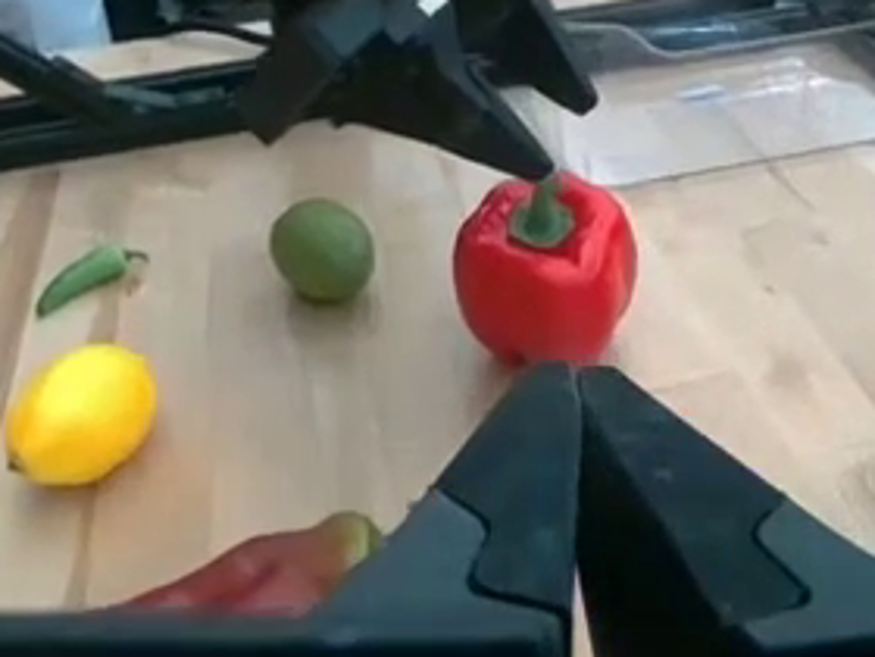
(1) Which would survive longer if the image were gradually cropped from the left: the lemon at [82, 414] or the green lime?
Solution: The green lime
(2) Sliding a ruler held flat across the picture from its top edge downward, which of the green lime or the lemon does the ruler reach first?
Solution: The green lime
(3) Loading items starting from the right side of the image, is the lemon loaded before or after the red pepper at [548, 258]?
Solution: After
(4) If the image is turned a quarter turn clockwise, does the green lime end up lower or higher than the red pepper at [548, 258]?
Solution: Higher
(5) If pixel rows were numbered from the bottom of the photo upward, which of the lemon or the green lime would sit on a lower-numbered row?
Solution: The lemon
